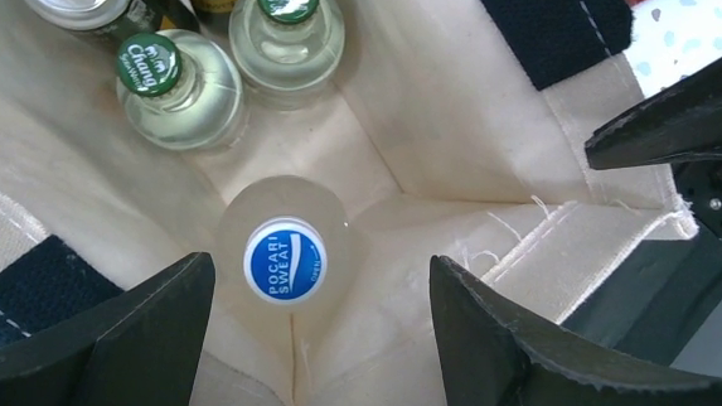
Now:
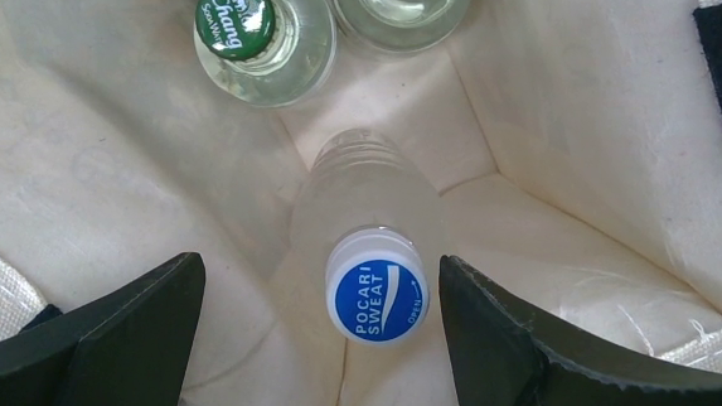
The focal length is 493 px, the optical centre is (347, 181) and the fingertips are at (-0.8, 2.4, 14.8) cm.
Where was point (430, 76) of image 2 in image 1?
[332, 119]
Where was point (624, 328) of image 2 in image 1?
[499, 232]
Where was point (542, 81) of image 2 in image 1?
[408, 88]
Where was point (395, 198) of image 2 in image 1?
[301, 197]
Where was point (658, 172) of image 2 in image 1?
[492, 116]
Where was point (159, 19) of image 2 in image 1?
[93, 84]
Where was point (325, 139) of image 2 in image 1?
[246, 184]
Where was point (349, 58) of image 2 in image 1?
[260, 111]
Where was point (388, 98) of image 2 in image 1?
[300, 143]
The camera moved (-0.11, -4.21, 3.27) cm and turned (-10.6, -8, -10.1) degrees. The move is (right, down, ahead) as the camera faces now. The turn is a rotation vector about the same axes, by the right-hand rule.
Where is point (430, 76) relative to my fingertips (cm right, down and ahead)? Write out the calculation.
In image 1: (332, 119)
Lens distortion: small
Without the rotation = (332, 119) rotated by (10.6, 8, 10.1) degrees = (422, 27)
Disparity in y = 27 - 76 = -49 px
Pixels from centre = 27 - 181 = -154 px
Depth = (focal length * move down - pixels from centre * move ahead) / disparity = (493 * (-4.21) - (-154) * 3.27) / (-49) = (-2075.53 - (-503.58)) / (-49) = -1571.95 / (-49) = 32.1 cm
Right of the camera = (x - centre x) * depth / focal length = (430 - 347) * 32.1 / 493 = 5.4 cm
Down from the camera = (y - centre y) * depth / focal length = (76 - 181) * 32.1 / 493 = -6.8 cm
Offset = (right, down, depth) - fingertips = (5.4, -6.8, 32.1) - (-0.8, 2.4, 14.8) = (6.2, -9.2, 17.3) cm
Between the fingers? no
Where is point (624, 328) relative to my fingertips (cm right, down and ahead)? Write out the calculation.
In image 1: (499, 232)
Lens distortion: small
Without the rotation = (499, 232) rotated by (10.6, 8, 10.1) degrees = (573, 175)
Disparity in y = 175 - 328 = -153 px
Pixels from centre = 175 - 181 = -6 px
Depth = (focal length * move down - pixels from centre * move ahead) / disparity = (493 * (-4.21) - (-6) * 3.27) / (-153) = (-2075.53 - (-19.62)) / (-153) = -2055.91 / (-153) = 13.4 cm
Right of the camera = (x - centre x) * depth / focal length = (624 - 347) * 13.4 / 493 = 7.5 cm
Down from the camera = (y - centre y) * depth / focal length = (328 - 181) * 13.4 / 493 = 4.0 cm
Offset = (right, down, depth) - fingertips = (7.5, 4.0, 13.4) - (-0.8, 2.4, 14.8) = (8.3, 1.6, -1.4) cm
Between the fingers? no
